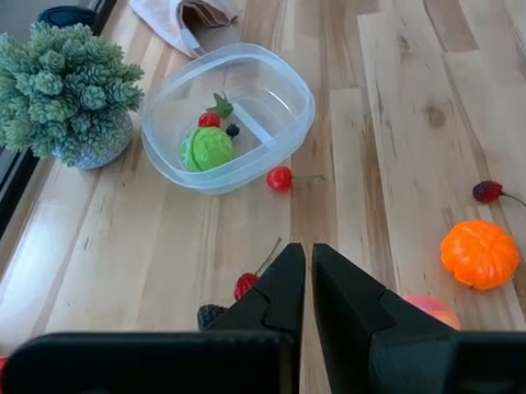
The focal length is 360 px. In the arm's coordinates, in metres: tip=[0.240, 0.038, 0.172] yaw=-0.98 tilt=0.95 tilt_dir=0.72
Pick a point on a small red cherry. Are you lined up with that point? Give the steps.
Small red cherry: pixel (278, 180)
Where the gripper would land if it went straight down: (341, 364)
Gap right in the picture ≈ -0.044 m
Gap up in the picture ≈ 0.163 m
Picture right, in the arm's axes = (cos(yaw), sin(yaw)) = (cos(-0.98), sin(-0.98)) = (0.557, -0.830)
Picture up, in the arm's axes = (-sin(yaw), cos(yaw)) = (0.830, 0.557)
Move = gap right × picture right + gap up × picture up = -0.044 × (0.557, -0.830) + 0.163 × (0.830, 0.557) = (0.111, 0.127) m
Goal = tip + move = (0.240, 0.038) + (0.111, 0.127) = (0.351, 0.165) m
Length of the move = √(0.111² + 0.127²) = 0.169 m
Lined up (within 0.02 m)? 0.169 ≥ 0.02, so no
